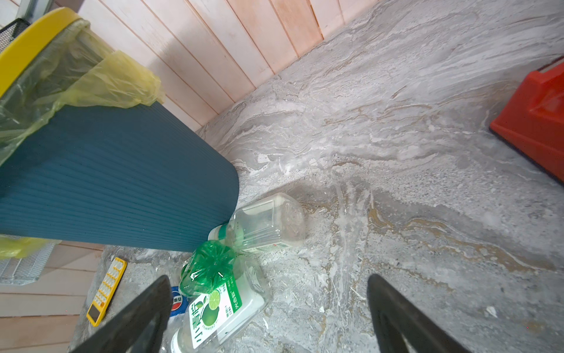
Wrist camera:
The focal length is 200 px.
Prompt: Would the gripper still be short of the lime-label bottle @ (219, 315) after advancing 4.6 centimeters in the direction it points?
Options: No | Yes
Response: Yes

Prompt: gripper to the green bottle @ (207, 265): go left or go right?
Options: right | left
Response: left

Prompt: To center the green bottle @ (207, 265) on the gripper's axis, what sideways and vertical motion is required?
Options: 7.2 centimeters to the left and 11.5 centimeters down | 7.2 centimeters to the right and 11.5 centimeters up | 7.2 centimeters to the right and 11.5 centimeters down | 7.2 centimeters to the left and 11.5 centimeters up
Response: 7.2 centimeters to the left and 11.5 centimeters down

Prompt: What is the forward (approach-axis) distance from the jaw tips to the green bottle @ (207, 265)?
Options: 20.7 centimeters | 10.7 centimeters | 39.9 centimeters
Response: 10.7 centimeters

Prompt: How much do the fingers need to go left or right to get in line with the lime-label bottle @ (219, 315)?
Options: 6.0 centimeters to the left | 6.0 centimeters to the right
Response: 6.0 centimeters to the left

